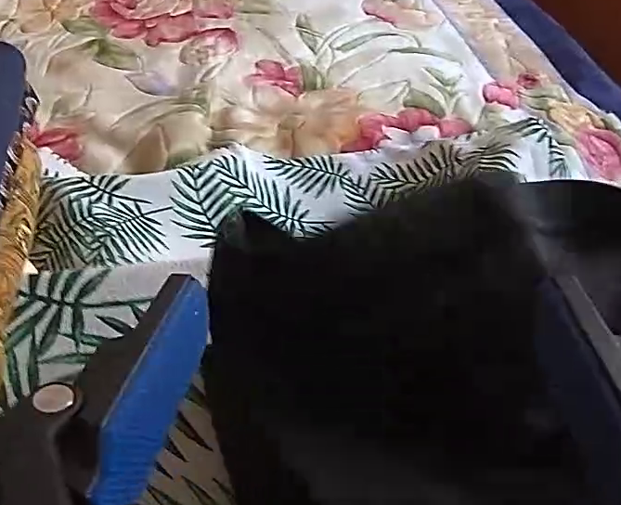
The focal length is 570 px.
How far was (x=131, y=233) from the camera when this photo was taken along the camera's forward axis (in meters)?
0.48

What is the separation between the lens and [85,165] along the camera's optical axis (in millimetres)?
634

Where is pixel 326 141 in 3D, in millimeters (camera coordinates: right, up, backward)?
(19, 137, -703)

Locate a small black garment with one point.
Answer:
(450, 355)

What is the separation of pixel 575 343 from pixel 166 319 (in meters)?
0.07

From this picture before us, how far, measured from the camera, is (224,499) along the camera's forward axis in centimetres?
17.3

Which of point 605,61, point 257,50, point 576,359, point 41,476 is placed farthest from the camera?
point 605,61

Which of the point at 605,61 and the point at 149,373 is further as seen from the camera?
the point at 605,61

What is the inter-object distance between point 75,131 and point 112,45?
8.27 inches

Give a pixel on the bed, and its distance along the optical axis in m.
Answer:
(218, 39), 0.841 m

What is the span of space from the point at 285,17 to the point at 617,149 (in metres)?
0.59

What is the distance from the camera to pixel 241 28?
2.868 ft

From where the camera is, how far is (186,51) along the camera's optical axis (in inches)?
32.00

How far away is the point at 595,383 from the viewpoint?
81 millimetres

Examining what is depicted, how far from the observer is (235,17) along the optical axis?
0.90 m

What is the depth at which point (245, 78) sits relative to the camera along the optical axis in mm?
778

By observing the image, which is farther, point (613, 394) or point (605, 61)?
point (605, 61)

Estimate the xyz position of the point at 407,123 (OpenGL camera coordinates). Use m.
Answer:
(0.129, 0.171, -0.746)

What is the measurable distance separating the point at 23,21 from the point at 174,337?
3.072 feet
